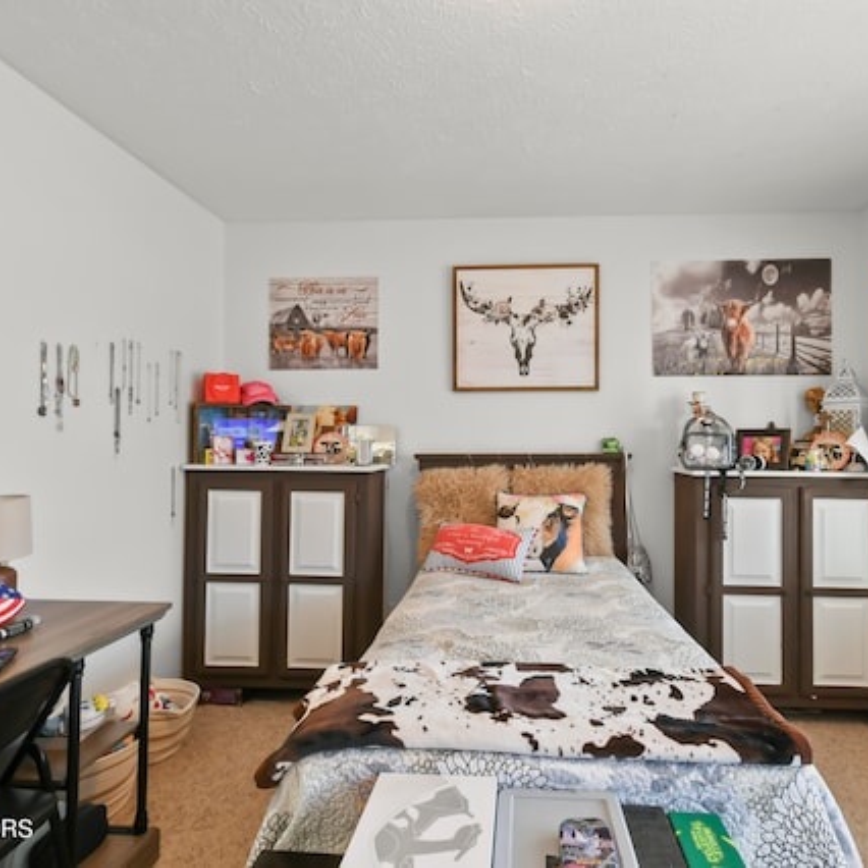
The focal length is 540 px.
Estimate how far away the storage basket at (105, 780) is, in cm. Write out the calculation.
Opposite edges: (128, 736), (125, 823)
True size ≈ 29.8 cm
Apparent size = √((128 − 125)² + (823 − 736)²) = 87 px
Distance from the camera = focal length × true size / apparent size = 540 × 29.8 / 87 = 185.0 cm
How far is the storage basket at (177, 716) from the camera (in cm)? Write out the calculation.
Opposite edges: (162, 677), (156, 764)
True size ≈ 36.2 cm
Apparent size = √((162 − 156)² + (764 − 677)²) = 87 px
Distance from the camera = focal length × true size / apparent size = 540 × 36.2 / 87 = 224.7 cm
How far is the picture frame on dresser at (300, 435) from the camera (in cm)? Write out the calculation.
Opposite edges: (299, 411), (299, 453)
True size ≈ 24.2 cm
Apparent size = 453 − 411 = 42 px
Distance from the camera = focal length × true size / apparent size = 540 × 24.2 / 42 = 311.1 cm
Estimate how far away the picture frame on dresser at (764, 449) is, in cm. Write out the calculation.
Opposite edges: (736, 445), (792, 445)
True size ≈ 29.2 cm
Apparent size = 792 − 736 = 56 px
Distance from the camera = focal length × true size / apparent size = 540 × 29.2 / 56 = 281.6 cm
